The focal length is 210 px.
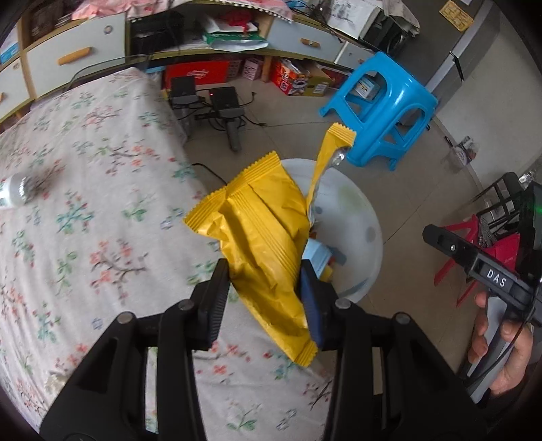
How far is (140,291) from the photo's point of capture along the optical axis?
0.131 meters

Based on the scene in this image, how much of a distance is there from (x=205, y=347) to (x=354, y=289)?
19.4 centimetres

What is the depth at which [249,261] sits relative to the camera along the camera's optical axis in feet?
0.348

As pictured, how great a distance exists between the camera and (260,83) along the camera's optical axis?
2.964 feet

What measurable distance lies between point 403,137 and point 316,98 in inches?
20.29

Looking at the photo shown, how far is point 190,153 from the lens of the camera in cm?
59.1

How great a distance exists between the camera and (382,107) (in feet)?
2.038

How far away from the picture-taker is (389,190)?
2.702ft

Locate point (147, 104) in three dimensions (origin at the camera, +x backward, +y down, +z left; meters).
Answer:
(-0.218, -0.144, 0.153)

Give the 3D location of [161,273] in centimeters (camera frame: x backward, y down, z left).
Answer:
(-14.3, 4.7, 7.8)

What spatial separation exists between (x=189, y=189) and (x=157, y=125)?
101mm

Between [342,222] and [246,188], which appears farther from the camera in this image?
[342,222]

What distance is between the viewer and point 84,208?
0.141m

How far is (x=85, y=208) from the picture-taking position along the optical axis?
14.2 centimetres

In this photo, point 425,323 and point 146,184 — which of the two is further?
point 425,323

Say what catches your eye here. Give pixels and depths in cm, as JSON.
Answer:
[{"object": "white trash bucket", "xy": [369, 233], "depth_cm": 25.3}, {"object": "blue stool", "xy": [383, 102], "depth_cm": 61.2}, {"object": "floral-clothed tabletop", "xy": [84, 204], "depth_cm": 14.2}, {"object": "crumpled yellow snack wrapper", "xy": [267, 237], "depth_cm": 10.8}]

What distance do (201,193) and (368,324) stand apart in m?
0.171

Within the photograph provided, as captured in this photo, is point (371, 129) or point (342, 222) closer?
point (342, 222)
